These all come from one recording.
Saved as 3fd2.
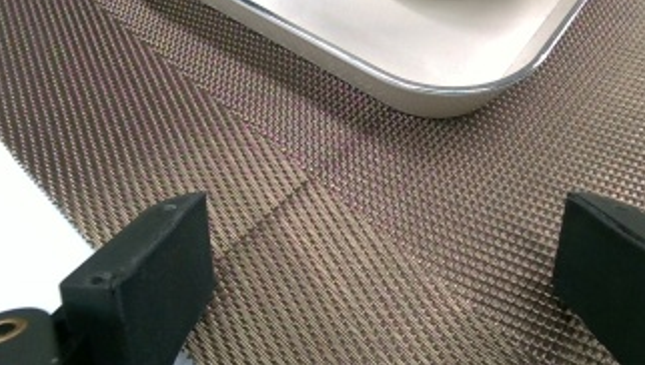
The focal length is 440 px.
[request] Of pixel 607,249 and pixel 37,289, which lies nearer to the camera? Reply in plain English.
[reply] Checking pixel 607,249 against pixel 37,289, the one with less depth is pixel 607,249.
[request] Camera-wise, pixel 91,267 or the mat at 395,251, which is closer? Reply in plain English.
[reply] Comparing pixel 91,267 with the mat at 395,251, the nearer to the camera is pixel 91,267.
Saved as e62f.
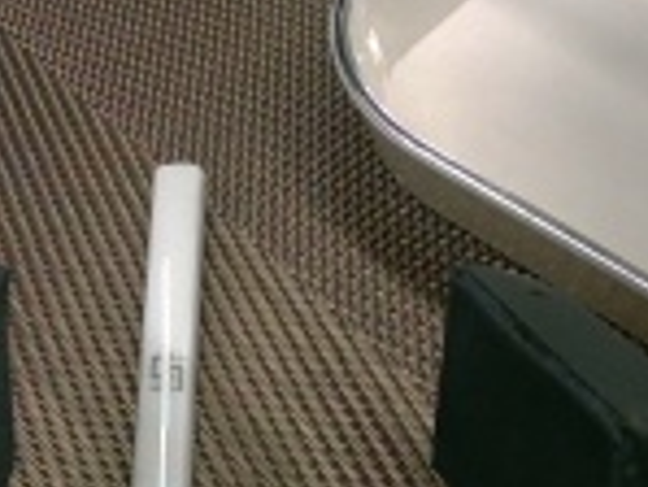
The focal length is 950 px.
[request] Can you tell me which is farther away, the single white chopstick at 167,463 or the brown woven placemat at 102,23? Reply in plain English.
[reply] Between the single white chopstick at 167,463 and the brown woven placemat at 102,23, the more distant from the lens is the brown woven placemat.
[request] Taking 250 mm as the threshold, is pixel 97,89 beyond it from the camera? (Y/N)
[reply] N
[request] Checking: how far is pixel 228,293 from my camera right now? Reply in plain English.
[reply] From the lens, pixel 228,293 is about 132 mm away.
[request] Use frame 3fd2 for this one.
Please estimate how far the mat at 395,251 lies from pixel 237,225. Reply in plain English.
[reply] Straight-line distance, the mat at 395,251 to pixel 237,225: 40 mm.
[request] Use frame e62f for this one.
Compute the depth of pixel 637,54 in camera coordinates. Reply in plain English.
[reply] Pixel 637,54 appears at a camera distance of 160 mm.
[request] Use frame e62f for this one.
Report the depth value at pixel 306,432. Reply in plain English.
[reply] Relative to the camera, pixel 306,432 sits at a depth of 121 mm.
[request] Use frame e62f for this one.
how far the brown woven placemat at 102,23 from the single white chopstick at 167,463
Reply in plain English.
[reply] Between the brown woven placemat at 102,23 and the single white chopstick at 167,463, the distance is 83 mm.
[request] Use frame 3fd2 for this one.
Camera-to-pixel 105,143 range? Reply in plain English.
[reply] The picture puts pixel 105,143 at a depth of 125 mm.
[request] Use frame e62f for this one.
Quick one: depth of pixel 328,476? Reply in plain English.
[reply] Looking through the camera, pixel 328,476 is about 118 mm away.
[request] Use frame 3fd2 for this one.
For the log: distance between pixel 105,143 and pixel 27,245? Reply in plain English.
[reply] Going straight from pixel 105,143 to pixel 27,245 covers 32 mm.
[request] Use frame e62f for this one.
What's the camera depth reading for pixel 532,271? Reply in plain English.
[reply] The depth at pixel 532,271 is 134 mm.
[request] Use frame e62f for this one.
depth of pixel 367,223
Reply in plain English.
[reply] The camera sees pixel 367,223 at a depth of 140 mm.
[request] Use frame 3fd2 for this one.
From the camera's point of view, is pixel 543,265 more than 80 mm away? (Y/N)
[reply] Y
